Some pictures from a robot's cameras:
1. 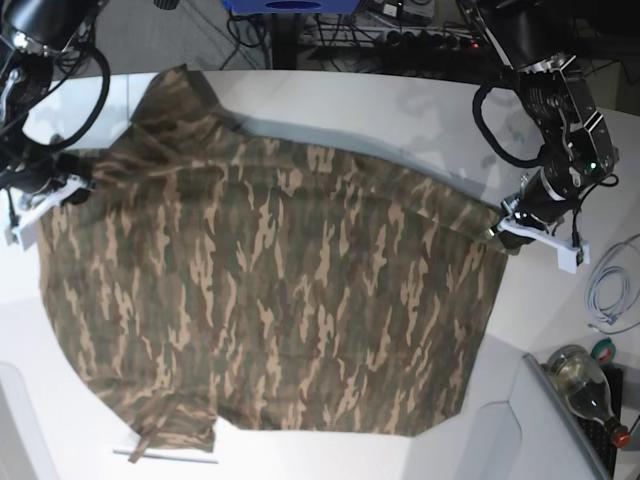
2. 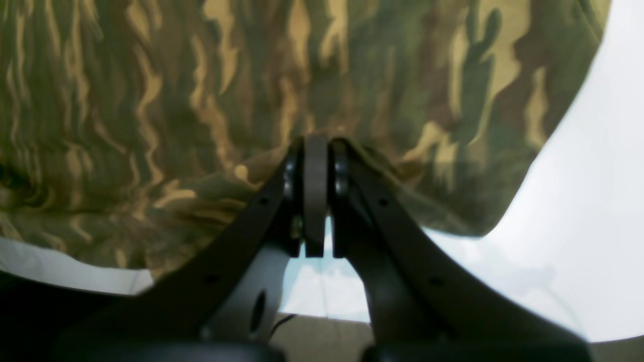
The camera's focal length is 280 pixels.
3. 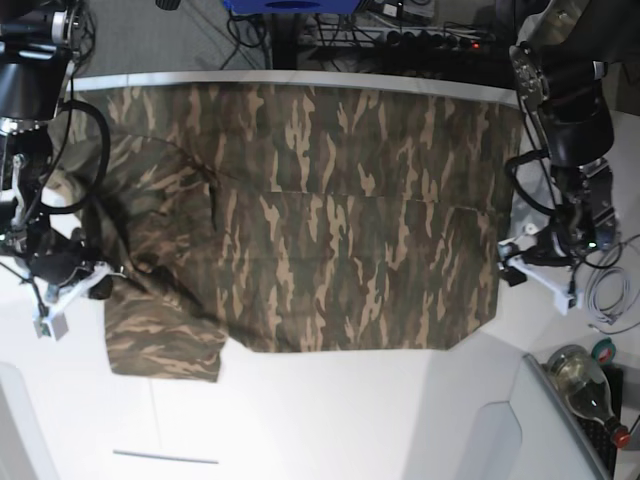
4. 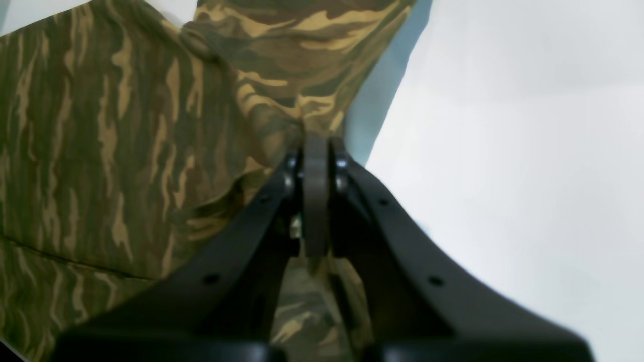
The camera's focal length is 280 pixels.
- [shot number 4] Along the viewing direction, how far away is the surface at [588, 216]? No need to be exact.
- 17 centimeters.
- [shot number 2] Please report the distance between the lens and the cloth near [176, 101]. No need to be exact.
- 21 centimeters.
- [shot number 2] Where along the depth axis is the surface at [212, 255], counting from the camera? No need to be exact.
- 6 centimeters.
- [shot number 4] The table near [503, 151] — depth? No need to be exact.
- 18 centimeters.
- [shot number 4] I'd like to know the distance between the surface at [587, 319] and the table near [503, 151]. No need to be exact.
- 12 centimeters.
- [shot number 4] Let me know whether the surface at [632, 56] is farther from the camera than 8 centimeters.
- Yes.
